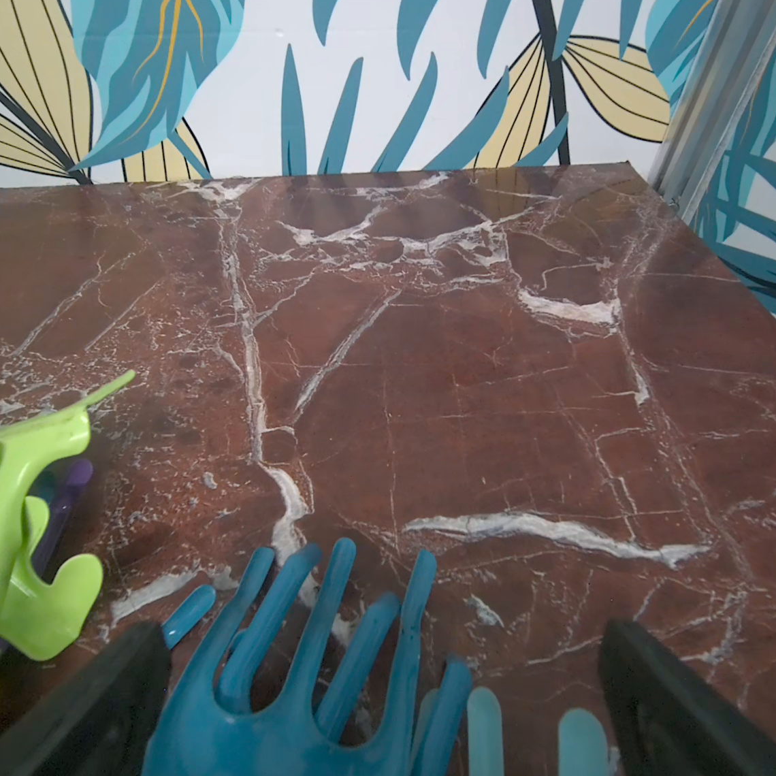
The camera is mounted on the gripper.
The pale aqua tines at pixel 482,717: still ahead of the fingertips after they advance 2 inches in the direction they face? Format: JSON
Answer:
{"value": false}
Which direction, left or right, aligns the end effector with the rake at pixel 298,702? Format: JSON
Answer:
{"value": "left"}
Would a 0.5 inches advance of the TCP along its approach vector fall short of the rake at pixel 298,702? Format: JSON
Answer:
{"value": true}
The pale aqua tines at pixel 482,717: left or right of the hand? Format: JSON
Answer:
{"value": "right"}
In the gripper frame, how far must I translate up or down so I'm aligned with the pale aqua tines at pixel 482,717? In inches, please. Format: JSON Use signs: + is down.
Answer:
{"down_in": 3.1}
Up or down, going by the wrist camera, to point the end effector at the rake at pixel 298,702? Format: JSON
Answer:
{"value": "down"}
